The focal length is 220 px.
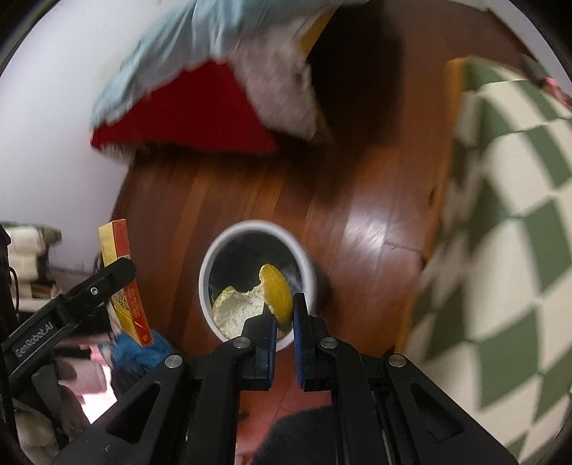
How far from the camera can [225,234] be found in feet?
1.348

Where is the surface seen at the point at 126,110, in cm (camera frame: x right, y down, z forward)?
(-61.5, -51.5, 57.4)

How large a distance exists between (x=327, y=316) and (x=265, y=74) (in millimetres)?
587

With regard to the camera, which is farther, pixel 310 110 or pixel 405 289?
pixel 405 289

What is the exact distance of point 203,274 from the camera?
419 millimetres

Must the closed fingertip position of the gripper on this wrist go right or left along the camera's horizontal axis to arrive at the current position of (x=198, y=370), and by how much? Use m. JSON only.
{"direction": "left", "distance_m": 0.033}

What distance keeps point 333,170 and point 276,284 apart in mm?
591

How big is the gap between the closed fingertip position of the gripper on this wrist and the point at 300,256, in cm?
21.1

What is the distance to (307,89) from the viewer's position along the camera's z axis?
1.221ft

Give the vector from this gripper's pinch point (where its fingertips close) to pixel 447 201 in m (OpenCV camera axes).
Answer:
(0.285, -0.110, 0.179)

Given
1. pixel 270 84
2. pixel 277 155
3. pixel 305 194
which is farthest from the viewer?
pixel 277 155

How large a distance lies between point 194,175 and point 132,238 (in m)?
0.600

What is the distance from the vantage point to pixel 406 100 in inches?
22.12

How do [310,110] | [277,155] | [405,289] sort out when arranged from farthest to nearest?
[277,155]
[405,289]
[310,110]

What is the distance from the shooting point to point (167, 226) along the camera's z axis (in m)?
0.937

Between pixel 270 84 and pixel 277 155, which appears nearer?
pixel 270 84

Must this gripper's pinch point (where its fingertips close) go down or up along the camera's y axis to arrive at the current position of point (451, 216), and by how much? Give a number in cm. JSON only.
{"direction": "up", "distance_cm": 7.7}

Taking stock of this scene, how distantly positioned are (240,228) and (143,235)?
94.2cm

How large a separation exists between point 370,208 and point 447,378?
0.503 metres

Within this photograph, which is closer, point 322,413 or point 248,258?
point 322,413

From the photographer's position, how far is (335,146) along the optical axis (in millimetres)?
645

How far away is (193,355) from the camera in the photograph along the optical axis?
0.724 metres

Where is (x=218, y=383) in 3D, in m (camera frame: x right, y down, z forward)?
(-0.020, 0.044, 0.056)

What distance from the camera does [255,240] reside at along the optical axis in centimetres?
44.0

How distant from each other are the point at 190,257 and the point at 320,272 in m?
0.528

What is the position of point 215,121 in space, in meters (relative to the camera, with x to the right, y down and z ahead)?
(-0.206, -0.360, 0.562)

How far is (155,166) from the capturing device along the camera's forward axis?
3.729 ft
